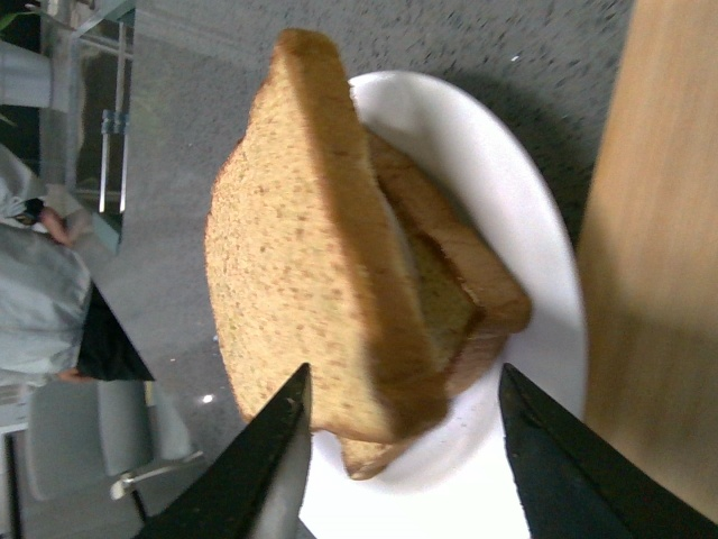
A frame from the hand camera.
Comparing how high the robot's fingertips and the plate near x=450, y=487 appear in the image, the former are higher.
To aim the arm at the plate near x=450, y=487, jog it 0.022 metres right and 0.063 metres down.
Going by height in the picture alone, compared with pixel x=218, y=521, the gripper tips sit higher.
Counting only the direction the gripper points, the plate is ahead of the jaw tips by 0.015 metres.
